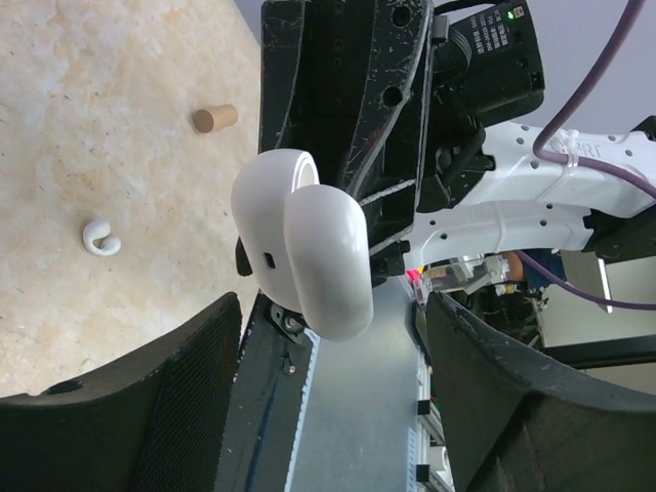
- Quick one: the spot at pixel x=181, y=280 nearer the lens than the spot at pixel x=270, y=312? True or false?
= True.
- Distance from the spot at pixel x=181, y=280 to the spot at pixel x=85, y=199? (Unit: centimeters)
= 10.7
- Could you check if the spot at pixel x=321, y=324 is closer to the camera than 6cm? True or false?
= False.
- dist the spot at pixel x=556, y=24 to the spot at pixel x=321, y=324? (Unit: centimeters)
= 61.2
- What is the Euclidean distance between the spot at pixel x=270, y=312 and the spot at pixel x=401, y=320? (Unit: centimeters)
= 46.9
- What's the difference between how far the spot at pixel x=401, y=320 is and how far the spot at pixel x=354, y=183 is from the camera? (Unit: centimeters)
= 73.7
